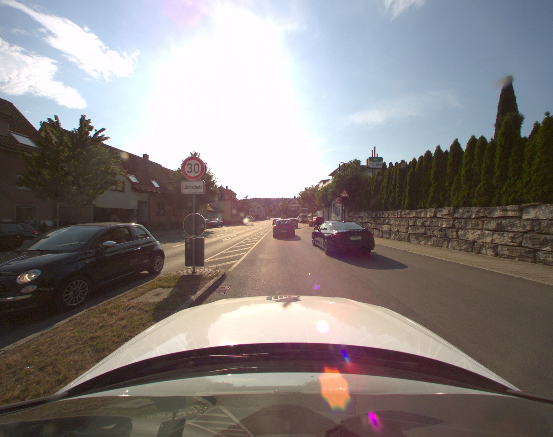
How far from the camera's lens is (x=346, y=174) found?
23150mm

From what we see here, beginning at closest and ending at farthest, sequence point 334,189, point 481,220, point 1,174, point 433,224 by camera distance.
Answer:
1. point 481,220
2. point 433,224
3. point 1,174
4. point 334,189

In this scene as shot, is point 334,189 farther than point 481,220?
Yes

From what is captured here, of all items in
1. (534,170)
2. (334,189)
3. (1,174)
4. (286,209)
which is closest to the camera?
(534,170)

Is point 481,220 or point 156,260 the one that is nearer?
point 156,260

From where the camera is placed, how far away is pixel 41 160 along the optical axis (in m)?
12.7

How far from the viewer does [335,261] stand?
7.17 meters

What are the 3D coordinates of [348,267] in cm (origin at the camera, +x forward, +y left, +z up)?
(640, -212, -152)

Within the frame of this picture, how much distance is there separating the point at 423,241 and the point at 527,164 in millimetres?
4786

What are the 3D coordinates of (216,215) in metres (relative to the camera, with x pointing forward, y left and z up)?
(46.20, 14.22, 0.43)

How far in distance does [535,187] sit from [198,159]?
10649 mm

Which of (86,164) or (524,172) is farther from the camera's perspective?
(86,164)

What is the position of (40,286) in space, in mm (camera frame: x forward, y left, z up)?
(3274, 3793, -1075)

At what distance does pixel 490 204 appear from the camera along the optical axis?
8.18 metres

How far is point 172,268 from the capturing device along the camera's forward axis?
6.59 meters

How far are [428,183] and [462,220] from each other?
3.17 m

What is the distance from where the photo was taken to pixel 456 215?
30.5 ft

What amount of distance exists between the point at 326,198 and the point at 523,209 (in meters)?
19.9

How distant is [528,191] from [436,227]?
344 cm

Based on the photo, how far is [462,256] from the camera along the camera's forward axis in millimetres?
7426

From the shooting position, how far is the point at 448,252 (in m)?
8.31

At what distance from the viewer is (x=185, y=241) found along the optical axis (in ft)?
48.0

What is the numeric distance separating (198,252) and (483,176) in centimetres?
1268
